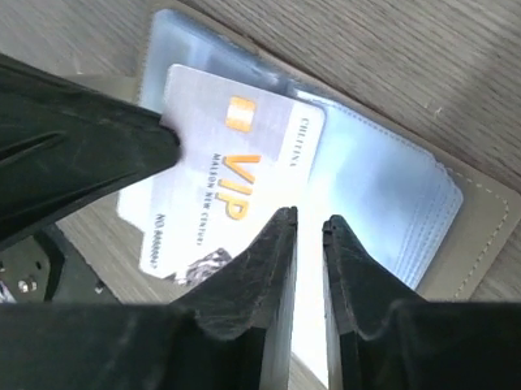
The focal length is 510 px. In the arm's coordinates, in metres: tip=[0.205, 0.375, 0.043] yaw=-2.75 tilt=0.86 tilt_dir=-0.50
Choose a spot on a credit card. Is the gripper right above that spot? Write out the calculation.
Credit card: at (222, 169)
Spot straight below the gripper: (354, 202)
Offset right in the image ~ -0.044 m
Offset up in the image ~ 0.008 m
Image right, in the arm's axes = (cos(yaw), sin(yaw)) = (cos(-2.75), sin(-2.75)) = (-0.924, -0.382)
Image up, in the arm's axes = (-sin(yaw), cos(yaw)) = (0.382, -0.924)
Move = offset right * image right + offset up * image up = -0.044 * (-0.924, -0.382) + 0.008 * (0.382, -0.924) = (0.044, 0.009) m
Goal = tip + move = (0.205, 0.375) + (0.044, 0.009) = (0.249, 0.384) m
Length of the move = sqrt(0.044**2 + 0.009**2) = 0.045 m
Lined up (within 0.02 m)? 0.045 >= 0.02, so no
